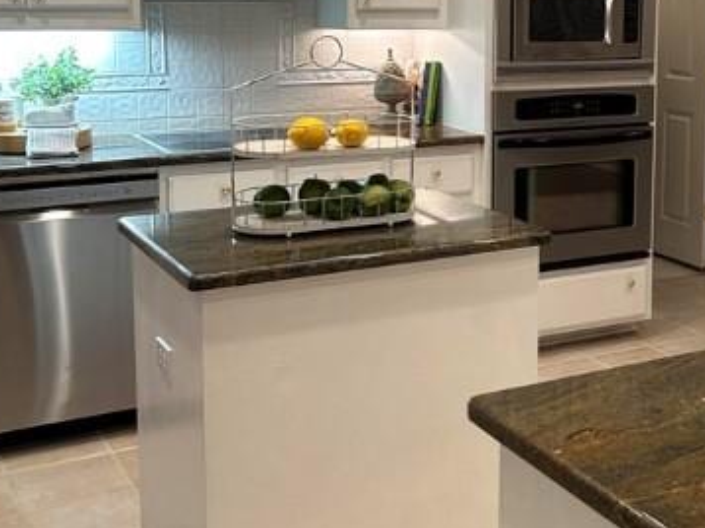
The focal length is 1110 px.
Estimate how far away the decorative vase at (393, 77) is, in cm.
454.3
